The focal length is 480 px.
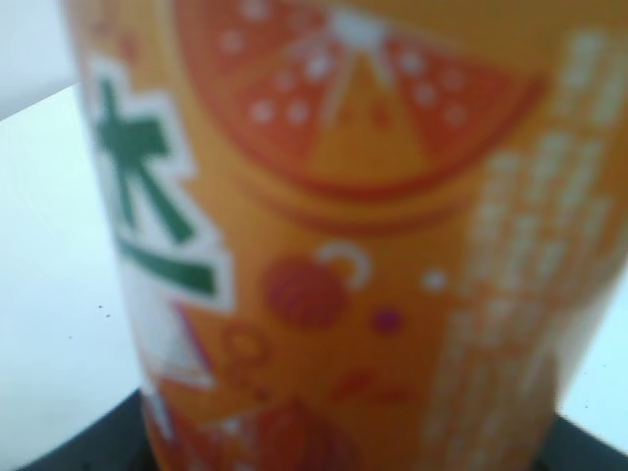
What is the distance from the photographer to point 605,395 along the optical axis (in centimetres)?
20.4

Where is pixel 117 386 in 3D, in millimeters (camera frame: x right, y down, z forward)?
(-80, 68, 197)

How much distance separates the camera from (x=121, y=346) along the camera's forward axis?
21.6 cm

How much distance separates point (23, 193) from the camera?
1.095 feet

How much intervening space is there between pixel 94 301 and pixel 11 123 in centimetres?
28.3

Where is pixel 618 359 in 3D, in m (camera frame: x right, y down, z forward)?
(0.138, 0.064, 0.221)

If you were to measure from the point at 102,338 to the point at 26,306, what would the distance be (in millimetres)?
50

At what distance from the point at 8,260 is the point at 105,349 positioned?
0.103 meters

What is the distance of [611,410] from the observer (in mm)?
197

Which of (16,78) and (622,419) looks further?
(16,78)

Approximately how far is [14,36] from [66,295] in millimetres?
364

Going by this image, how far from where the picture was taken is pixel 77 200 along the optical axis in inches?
12.88

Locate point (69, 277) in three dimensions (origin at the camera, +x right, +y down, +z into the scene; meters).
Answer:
(-0.130, 0.031, 0.259)

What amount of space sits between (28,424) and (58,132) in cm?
30.7

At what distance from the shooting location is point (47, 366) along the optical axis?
20.7cm

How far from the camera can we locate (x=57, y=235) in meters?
0.293

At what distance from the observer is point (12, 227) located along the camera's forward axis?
0.986ft

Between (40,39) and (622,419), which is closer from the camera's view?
(622,419)

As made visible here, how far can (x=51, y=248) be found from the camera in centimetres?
28.1
